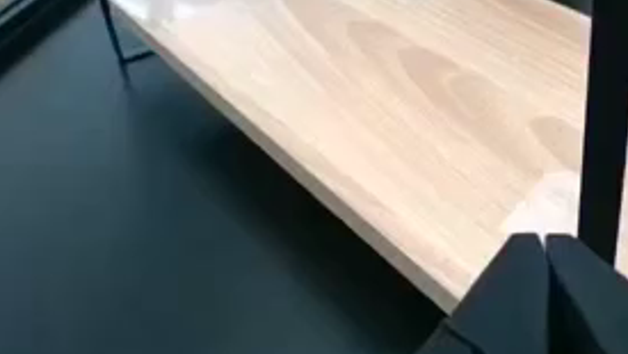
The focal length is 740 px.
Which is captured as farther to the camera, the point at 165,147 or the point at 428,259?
the point at 165,147

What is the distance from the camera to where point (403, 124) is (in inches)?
13.31

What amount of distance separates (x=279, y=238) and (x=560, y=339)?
10.94 inches

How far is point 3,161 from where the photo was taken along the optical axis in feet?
1.471

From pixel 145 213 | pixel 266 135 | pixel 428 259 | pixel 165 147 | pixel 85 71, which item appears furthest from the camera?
pixel 85 71

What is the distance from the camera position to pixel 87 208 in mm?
401

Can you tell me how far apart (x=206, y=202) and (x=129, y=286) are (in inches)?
2.39

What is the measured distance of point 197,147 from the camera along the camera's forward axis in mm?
432

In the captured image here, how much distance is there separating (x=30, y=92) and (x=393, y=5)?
0.237 m

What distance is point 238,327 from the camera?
12.47 inches

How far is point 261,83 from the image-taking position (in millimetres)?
385

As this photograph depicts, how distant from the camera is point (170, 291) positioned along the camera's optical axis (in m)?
0.342

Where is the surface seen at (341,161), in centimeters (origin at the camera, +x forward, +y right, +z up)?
(32.2, 1.3, 0.7)

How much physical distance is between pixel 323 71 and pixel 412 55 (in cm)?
4.7

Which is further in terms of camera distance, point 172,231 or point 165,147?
point 165,147

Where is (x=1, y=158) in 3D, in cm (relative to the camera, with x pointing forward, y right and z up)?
(45.1, -16.8, 1.1)

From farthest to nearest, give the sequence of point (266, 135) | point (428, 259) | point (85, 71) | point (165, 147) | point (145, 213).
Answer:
point (85, 71)
point (165, 147)
point (145, 213)
point (266, 135)
point (428, 259)

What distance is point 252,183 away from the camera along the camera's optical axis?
398 mm

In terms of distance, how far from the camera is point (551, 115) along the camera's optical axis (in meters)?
0.325

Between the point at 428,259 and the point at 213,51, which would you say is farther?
the point at 213,51

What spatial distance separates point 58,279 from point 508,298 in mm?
311

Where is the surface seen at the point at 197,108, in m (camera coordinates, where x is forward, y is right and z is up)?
(0.467, -0.067, 0.042)

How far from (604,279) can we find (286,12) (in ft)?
1.264
